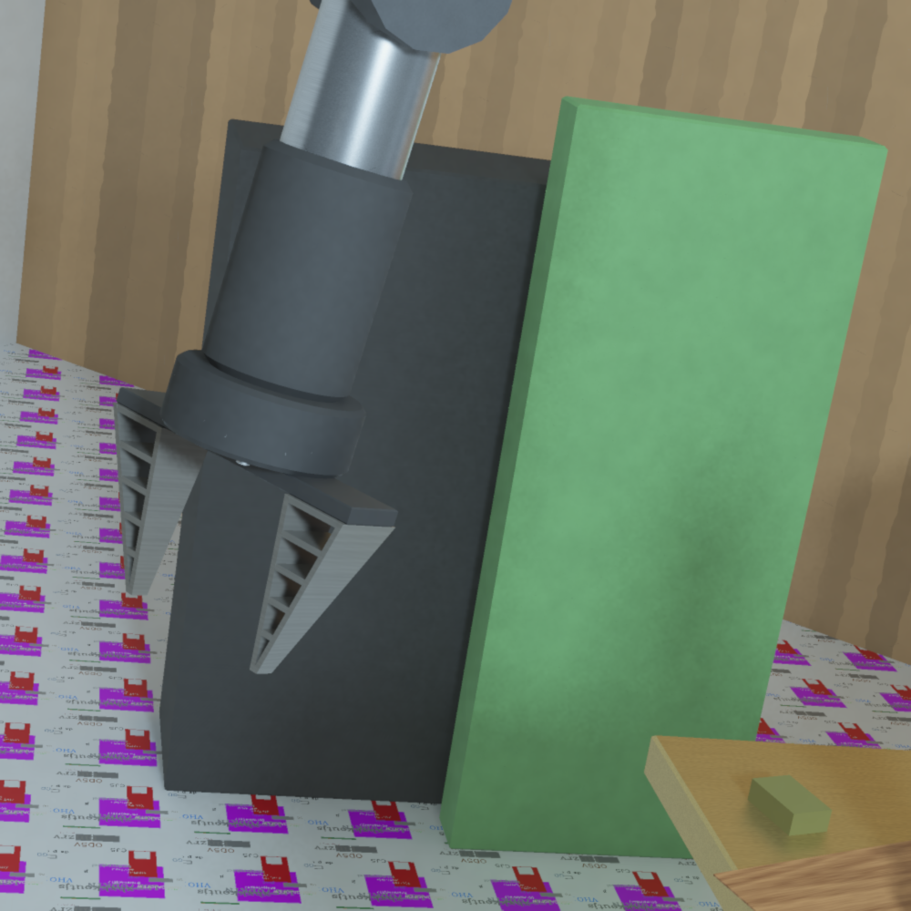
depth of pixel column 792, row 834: 1034 millimetres
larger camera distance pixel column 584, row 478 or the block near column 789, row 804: Pixel column 584, row 478
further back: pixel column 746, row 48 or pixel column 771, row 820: Pixel column 746, row 48
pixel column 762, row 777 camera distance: 1068 millimetres
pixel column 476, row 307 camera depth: 2442 millimetres
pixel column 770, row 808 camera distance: 1049 millimetres
